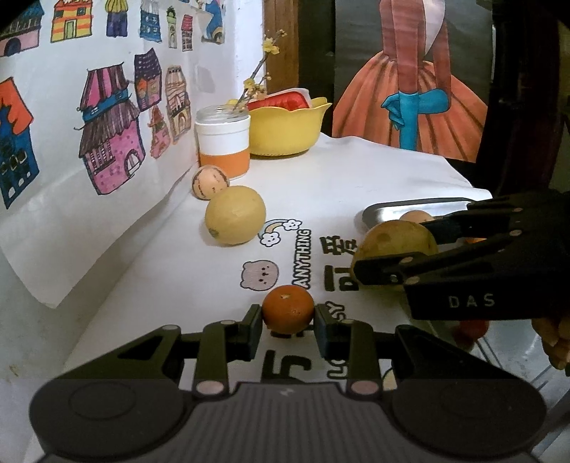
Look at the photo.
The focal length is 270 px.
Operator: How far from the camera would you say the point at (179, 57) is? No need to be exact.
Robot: ~0.26 m
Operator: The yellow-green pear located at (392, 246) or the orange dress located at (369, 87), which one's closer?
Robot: the yellow-green pear
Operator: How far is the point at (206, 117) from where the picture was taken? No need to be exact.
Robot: ~0.33 m
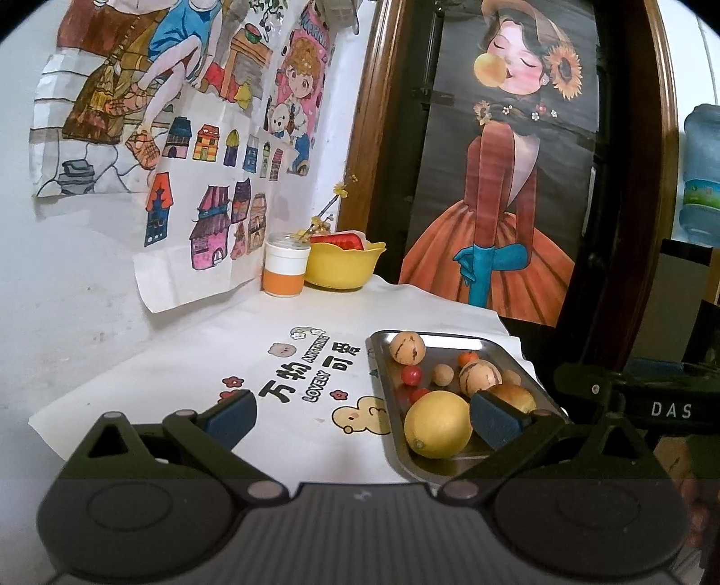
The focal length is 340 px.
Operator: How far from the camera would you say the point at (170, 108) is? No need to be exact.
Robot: ~0.26 m
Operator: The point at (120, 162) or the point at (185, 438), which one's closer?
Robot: the point at (185, 438)
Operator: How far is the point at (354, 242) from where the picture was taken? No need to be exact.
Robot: ~0.66 m
